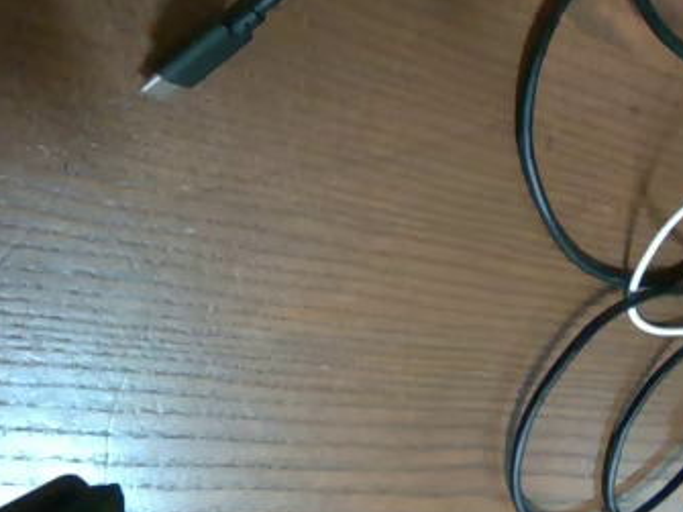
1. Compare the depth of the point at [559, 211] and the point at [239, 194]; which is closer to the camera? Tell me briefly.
The point at [239, 194], I think.
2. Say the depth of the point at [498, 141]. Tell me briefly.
Somewhere near 20.5 centimetres.
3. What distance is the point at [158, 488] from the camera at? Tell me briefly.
Somewhere near 19.0 centimetres.
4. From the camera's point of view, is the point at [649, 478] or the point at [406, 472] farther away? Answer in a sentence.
The point at [649, 478] is farther.
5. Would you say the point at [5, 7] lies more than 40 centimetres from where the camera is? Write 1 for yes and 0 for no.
0
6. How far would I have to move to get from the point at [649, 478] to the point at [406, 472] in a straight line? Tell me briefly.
Approximately 13.5 centimetres.
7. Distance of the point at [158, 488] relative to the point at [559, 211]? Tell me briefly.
approx 15.3 centimetres
